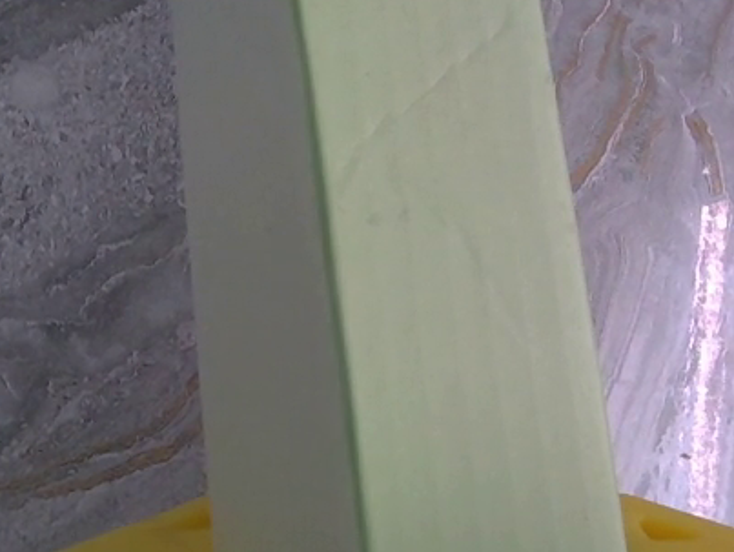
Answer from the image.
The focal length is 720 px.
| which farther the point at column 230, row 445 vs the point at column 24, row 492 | point at column 24, row 492 |
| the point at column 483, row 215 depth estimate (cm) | 6 |
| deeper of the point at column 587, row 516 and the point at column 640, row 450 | point at column 640, row 450 |
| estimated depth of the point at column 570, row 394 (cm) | 6 |
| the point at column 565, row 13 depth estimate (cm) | 20 |
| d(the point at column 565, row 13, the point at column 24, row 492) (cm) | 18 |
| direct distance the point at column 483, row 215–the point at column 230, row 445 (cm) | 3 |
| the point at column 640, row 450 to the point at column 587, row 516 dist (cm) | 12 |
